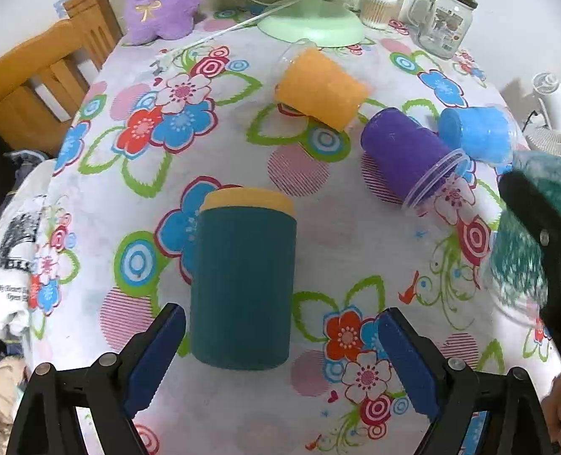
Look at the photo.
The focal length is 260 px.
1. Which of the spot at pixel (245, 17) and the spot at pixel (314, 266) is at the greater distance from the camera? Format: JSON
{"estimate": "spot at pixel (245, 17)"}
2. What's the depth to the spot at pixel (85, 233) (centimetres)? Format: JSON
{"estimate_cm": 20.2}
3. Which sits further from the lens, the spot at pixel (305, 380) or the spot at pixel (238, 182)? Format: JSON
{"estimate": "spot at pixel (238, 182)"}
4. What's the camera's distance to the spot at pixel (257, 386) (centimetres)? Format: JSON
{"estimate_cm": 16.6}
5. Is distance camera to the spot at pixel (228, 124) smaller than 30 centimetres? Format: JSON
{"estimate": true}
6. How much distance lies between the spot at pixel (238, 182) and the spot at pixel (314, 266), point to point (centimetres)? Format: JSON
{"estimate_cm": 9.6}
